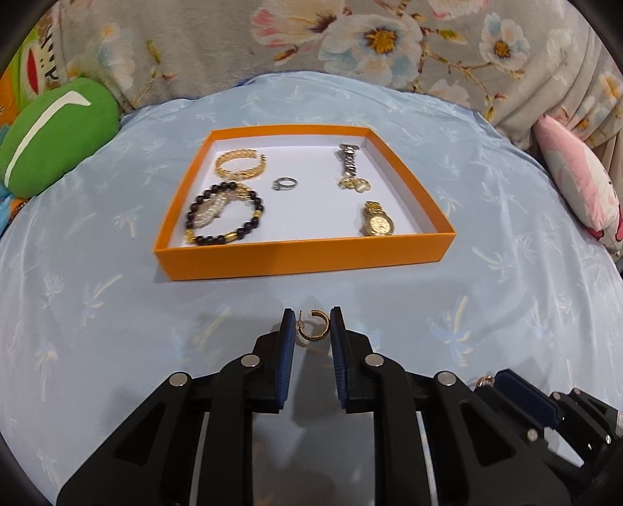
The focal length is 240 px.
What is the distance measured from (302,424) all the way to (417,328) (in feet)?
0.298

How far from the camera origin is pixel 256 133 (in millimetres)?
271

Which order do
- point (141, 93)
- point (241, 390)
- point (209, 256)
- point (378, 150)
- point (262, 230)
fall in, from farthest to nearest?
point (141, 93), point (378, 150), point (262, 230), point (209, 256), point (241, 390)

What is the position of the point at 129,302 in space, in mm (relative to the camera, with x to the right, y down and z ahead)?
(-129, 35, 131)

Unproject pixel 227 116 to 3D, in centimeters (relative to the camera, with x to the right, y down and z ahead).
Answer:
(-14.4, -23.3, 34.4)

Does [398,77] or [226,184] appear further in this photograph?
[398,77]

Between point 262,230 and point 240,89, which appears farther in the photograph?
point 240,89

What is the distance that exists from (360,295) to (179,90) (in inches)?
22.08

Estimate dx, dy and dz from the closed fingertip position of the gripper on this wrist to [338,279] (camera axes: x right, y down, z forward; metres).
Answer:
(0.018, -0.017, 0.028)

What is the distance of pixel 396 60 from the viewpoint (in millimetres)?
367

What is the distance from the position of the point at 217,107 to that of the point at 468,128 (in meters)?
0.502

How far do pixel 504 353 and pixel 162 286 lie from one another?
0.250 m

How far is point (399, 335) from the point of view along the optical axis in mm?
134

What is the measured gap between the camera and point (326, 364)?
12.1 centimetres

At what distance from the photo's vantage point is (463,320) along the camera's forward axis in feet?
0.461

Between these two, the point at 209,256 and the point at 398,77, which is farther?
the point at 398,77

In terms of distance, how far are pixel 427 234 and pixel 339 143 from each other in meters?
0.201

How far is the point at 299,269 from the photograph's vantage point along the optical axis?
0.156 meters

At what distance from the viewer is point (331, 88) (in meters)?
0.377

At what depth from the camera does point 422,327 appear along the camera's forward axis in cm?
13.7

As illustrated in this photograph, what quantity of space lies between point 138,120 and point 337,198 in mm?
449

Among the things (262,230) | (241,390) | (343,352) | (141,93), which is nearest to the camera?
(241,390)

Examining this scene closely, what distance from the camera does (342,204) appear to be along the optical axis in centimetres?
21.4

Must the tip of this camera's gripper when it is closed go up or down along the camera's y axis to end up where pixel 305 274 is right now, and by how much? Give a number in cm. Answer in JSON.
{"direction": "up", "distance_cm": 2.0}

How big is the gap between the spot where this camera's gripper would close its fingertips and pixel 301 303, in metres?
0.016

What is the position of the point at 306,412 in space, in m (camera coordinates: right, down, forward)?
(-0.003, 0.081, 0.102)

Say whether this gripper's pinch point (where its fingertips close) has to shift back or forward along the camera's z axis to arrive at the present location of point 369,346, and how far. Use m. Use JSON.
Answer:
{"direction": "back", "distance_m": 0.042}
